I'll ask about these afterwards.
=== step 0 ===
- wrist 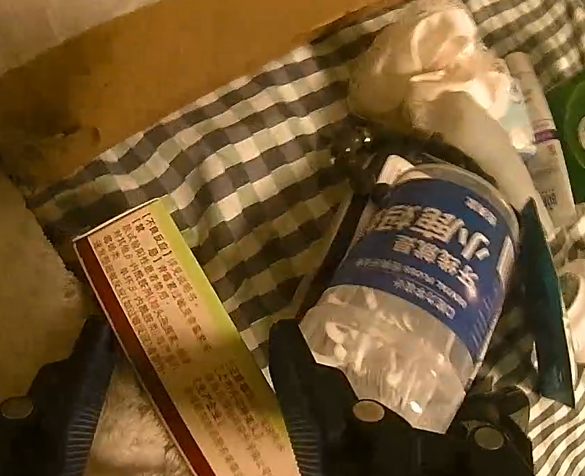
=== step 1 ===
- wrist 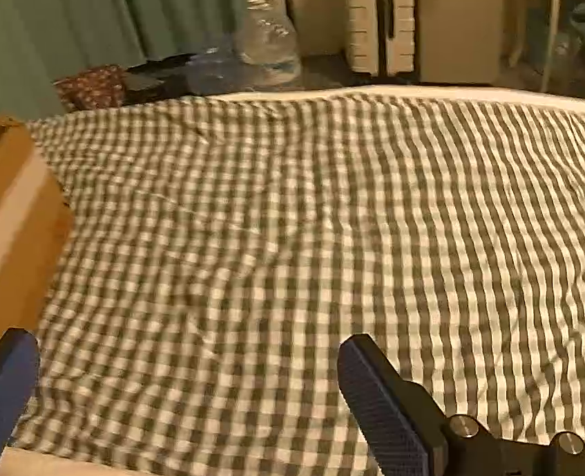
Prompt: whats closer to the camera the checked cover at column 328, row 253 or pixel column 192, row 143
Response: It's the checked cover at column 328, row 253.

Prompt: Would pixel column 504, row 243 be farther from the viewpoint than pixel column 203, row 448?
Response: Yes.

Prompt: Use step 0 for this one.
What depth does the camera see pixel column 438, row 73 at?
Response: I'd estimate 6.6 inches.

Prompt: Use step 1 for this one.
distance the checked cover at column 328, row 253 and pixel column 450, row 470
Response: Estimated: 12.2 inches.

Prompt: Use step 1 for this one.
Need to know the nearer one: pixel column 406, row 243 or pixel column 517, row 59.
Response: Pixel column 406, row 243 is closer.

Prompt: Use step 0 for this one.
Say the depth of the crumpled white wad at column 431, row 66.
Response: It's roughly 6.7 inches from the lens.

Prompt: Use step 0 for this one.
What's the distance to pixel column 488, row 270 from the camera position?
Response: 5.4 inches.

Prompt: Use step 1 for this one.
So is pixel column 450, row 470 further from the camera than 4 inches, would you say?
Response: No.

